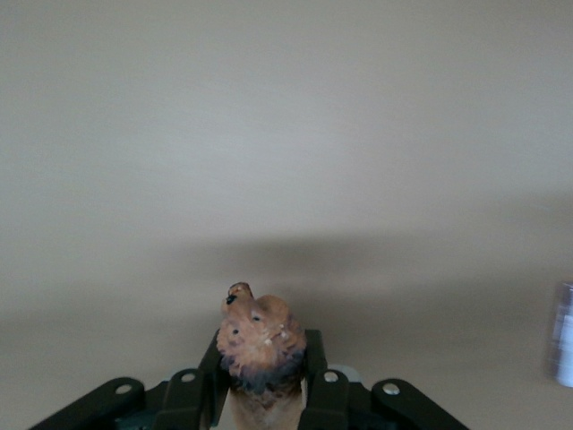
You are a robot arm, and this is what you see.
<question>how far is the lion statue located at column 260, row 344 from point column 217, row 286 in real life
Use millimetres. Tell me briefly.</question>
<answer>About 163 mm.</answer>
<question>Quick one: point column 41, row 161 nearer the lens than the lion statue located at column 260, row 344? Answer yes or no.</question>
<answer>no</answer>
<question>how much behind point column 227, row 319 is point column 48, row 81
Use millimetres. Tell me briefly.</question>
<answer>About 132 mm.</answer>
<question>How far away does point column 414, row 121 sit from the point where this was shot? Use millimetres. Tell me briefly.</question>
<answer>Close to 282 mm.</answer>
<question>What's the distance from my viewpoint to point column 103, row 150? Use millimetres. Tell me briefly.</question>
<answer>It's roughly 273 mm from the lens.</answer>
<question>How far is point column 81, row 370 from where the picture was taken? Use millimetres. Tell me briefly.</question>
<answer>Somewhere near 283 mm.</answer>
